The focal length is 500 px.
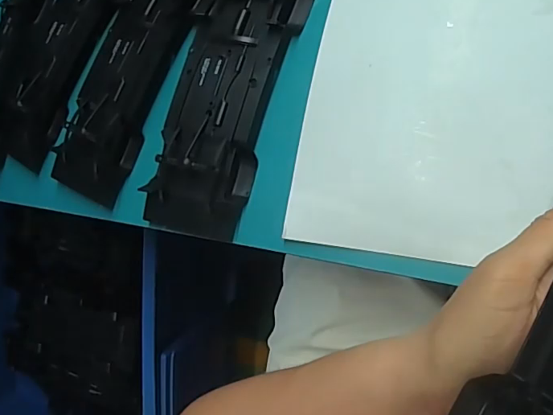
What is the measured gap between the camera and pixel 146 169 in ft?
1.188

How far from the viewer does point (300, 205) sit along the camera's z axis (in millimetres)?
327

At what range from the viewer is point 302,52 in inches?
13.42

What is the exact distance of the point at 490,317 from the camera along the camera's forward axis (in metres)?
0.166

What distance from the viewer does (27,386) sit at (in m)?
0.995

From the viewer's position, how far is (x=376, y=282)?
0.388 metres

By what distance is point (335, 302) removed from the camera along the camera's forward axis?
1.341 feet

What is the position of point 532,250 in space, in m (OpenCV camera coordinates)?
(0.096, 0.015, 0.169)

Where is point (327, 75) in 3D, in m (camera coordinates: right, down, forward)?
(0.031, -0.090, 0.333)

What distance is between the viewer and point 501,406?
0.532ft

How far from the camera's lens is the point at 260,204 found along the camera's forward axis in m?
0.337
